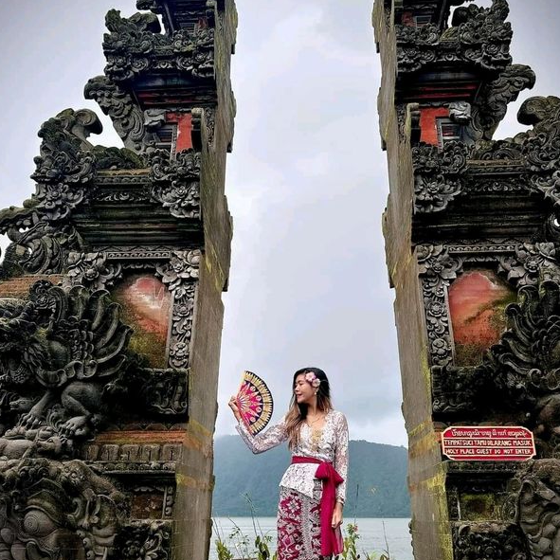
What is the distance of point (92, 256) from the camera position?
29.1ft

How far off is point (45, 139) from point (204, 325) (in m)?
4.18

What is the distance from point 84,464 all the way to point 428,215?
231 inches

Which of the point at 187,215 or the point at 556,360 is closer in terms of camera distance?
the point at 556,360

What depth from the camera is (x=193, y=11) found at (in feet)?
42.6

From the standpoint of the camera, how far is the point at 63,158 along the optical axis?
931 cm

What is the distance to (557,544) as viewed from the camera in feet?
18.8

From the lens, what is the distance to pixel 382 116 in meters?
12.9

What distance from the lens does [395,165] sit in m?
10.8

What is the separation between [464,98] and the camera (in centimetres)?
1093

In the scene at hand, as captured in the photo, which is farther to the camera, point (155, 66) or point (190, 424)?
point (155, 66)

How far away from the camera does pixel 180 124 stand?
36.3 ft

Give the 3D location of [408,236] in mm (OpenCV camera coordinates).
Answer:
(2050, -692, 8927)

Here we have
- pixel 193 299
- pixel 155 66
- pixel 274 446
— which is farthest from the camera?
pixel 155 66

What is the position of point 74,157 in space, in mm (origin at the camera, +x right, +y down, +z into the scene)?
(-3419, -2031, 9366)

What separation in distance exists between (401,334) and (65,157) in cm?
647

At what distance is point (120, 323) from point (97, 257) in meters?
1.82

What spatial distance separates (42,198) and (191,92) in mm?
3713

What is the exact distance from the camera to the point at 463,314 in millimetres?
8266

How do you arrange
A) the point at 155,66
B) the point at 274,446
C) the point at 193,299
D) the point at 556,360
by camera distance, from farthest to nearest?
1. the point at 155,66
2. the point at 193,299
3. the point at 556,360
4. the point at 274,446

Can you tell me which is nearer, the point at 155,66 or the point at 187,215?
the point at 187,215

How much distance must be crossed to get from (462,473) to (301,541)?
2.72 m

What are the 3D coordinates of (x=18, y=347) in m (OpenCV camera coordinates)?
(-3.33, 0.86, 7.16)
